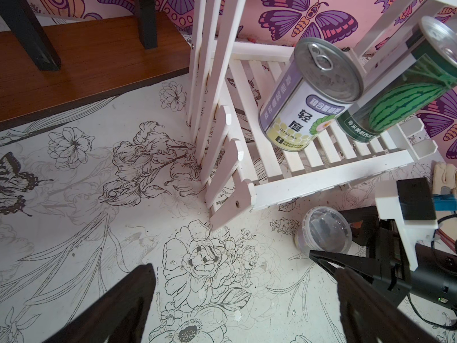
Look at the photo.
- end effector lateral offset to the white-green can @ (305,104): 5.4 centimeters to the right
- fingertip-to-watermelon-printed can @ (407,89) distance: 24.0 centimeters
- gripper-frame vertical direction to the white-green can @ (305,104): up
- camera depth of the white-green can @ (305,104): 17.2 centimeters
